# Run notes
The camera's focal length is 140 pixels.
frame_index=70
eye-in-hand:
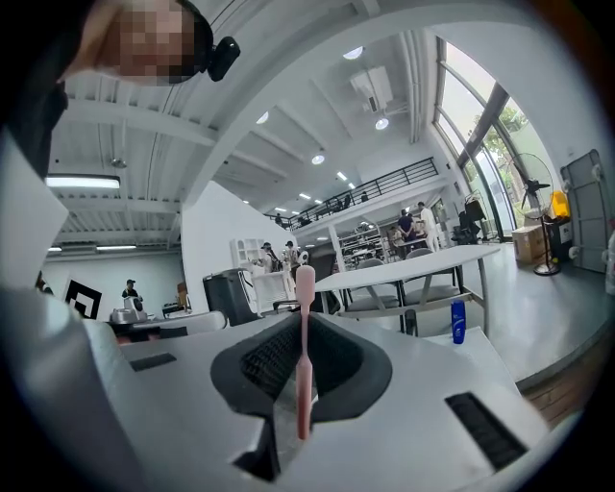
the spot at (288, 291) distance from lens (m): 1.77
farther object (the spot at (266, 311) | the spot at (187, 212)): spot at (187, 212)
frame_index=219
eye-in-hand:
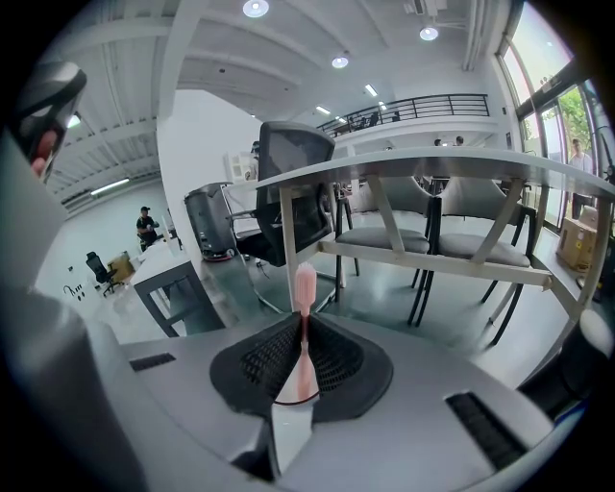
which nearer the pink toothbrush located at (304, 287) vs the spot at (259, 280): pink toothbrush located at (304, 287)
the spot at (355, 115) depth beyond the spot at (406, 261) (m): 3.78
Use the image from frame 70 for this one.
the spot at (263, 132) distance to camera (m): 4.23
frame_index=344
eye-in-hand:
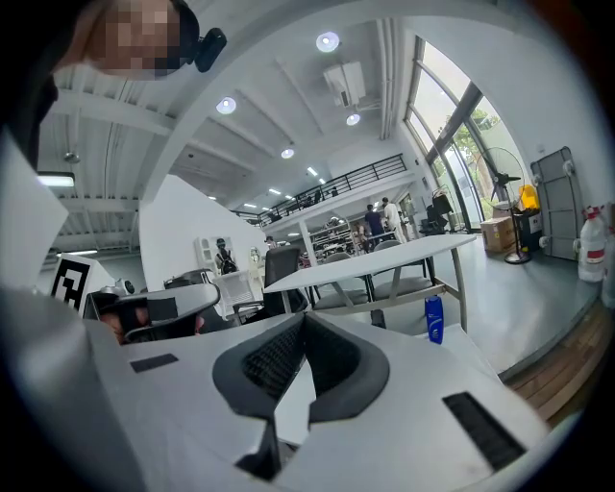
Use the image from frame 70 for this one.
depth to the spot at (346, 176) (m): 5.86
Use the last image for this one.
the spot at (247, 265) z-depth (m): 3.93
